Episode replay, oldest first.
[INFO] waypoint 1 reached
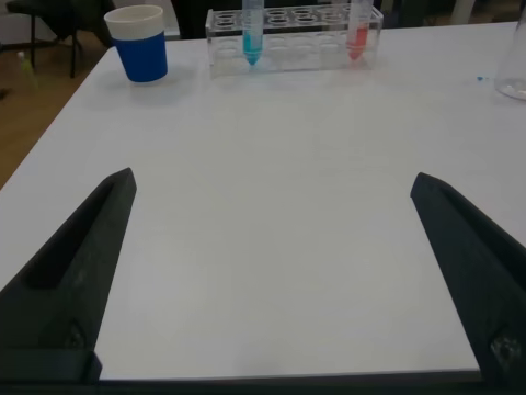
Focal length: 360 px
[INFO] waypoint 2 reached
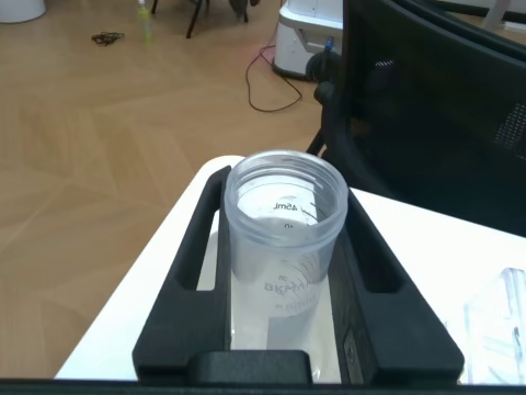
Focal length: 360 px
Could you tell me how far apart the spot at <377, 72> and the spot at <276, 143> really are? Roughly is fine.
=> ~93 cm.
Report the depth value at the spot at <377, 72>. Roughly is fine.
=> ~50 cm.
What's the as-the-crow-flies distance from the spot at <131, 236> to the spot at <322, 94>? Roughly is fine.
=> ~73 cm.
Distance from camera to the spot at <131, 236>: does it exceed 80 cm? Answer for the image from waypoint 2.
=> Yes.
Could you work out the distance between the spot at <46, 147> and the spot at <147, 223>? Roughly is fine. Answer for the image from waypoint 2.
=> ~58 cm.
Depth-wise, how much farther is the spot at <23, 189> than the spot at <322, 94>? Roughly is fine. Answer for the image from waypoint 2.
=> ~52 cm.
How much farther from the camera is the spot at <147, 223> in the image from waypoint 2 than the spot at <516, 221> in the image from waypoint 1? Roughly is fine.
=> 81 cm.
